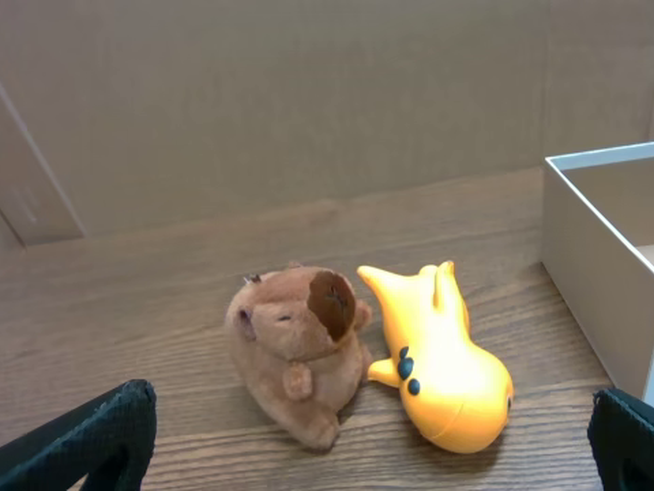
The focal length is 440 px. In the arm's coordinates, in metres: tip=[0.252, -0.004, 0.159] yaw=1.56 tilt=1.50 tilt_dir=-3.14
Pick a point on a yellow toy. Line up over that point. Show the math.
Yellow toy: at (450, 377)
Spot straight below the gripper: below the picture
Error right in the picture ≈ 0.025 m
Error up in the picture ≈ 0.105 m
Picture right, in the arm's axes = (cos(yaw), sin(yaw)) = (cos(1.56), sin(1.56)) = (0.011, 1.000)
Picture up, in the arm's axes = (-sin(yaw), cos(yaw)) = (-1.000, 0.011)
Move = error right × picture right + error up × picture up = 0.025 × (0.011, 1.000) + 0.105 × (-1.000, 0.011) = (-0.105, 0.026) m
Target = tip + move = (0.252, -0.004) + (-0.105, 0.026) = (0.147, 0.022) m
Distance to move = √((-0.105)² + 0.026²) = 0.108 m
Already lined up (within 0.02 m)? 0.108 ≥ 0.02, so no
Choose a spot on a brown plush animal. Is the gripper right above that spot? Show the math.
Brown plush animal: at (296, 318)
Spot straight below the gripper: below the picture
Error right in the picture ≈ -0.056 m
Error up in the picture ≈ 0.127 m
Picture right, in the arm's axes = (cos(yaw), sin(yaw)) = (cos(1.56), sin(1.56)) = (0.011, 1.000)
Picture up, in the arm's axes = (-sin(yaw), cos(yaw)) = (-1.000, 0.011)
Move = error right × picture right + error up × picture up = -0.056 × (0.011, 1.000) + 0.127 × (-1.000, 0.011) = (-0.128, -0.055) m
Target = tip + move = (0.252, -0.004) + (-0.128, -0.055) = (0.124, -0.059) m
Distance to move = √((-0.128)² + (-0.055)²) = 0.139 m
Lined up (within 0.02 m)? 0.139 ≥ 0.02, so no
